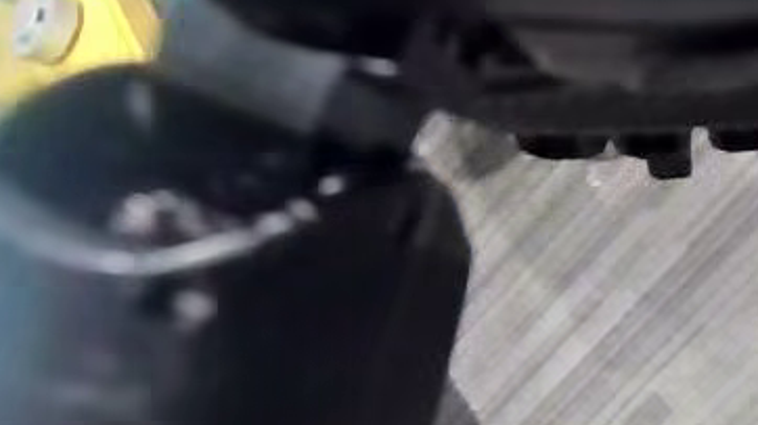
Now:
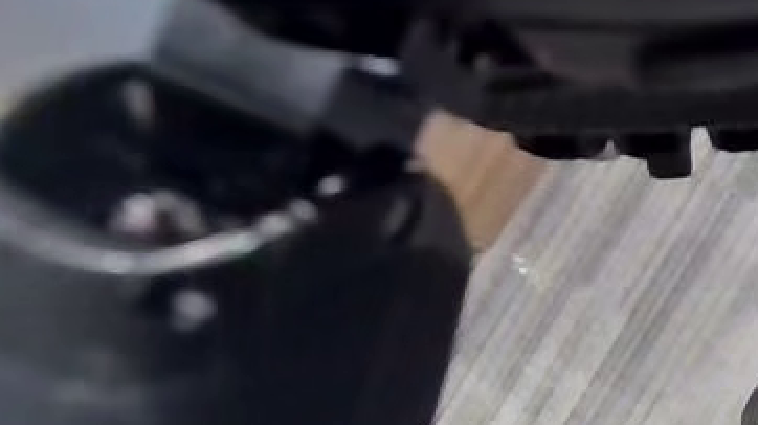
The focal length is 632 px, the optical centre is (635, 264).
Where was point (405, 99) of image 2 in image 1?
on the gripper
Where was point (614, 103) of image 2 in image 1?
on the gripper
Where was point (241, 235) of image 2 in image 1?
on the gripper
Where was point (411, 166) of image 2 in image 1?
on the gripper
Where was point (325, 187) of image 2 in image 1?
on the gripper
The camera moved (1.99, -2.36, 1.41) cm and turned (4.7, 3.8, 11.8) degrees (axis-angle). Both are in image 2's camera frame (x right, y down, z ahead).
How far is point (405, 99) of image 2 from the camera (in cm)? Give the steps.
Match in image 1: it moves with the camera, so can't triangulate
Estimated depth ~ 5.4 cm
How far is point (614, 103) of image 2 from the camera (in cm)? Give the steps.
Match in image 1: it moves with the camera, so can't triangulate
Estimated depth ~ 6.3 cm
